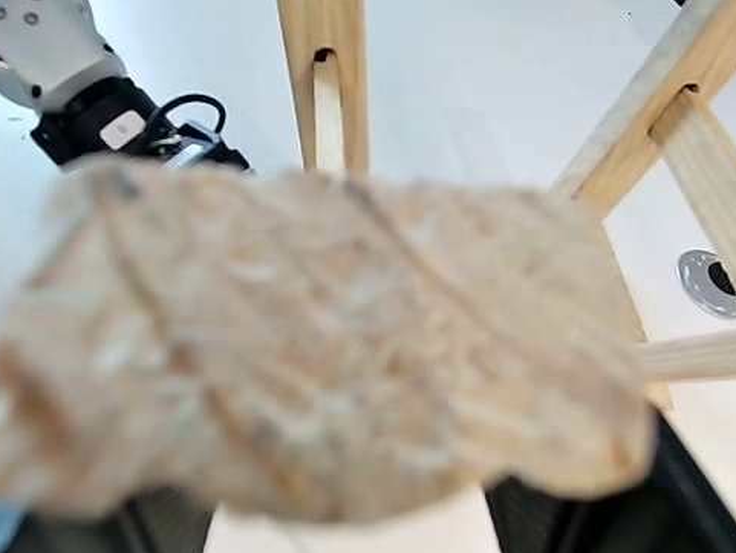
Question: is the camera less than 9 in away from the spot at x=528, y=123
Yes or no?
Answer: no

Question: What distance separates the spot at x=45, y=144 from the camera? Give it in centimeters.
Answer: It's 22.9 cm away.

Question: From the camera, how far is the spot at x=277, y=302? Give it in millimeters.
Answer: Around 60 mm.

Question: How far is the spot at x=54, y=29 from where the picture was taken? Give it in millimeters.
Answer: 211 mm.

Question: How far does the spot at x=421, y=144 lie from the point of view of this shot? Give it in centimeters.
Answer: Close to 36.0 cm.

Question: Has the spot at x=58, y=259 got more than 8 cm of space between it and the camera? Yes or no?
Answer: no

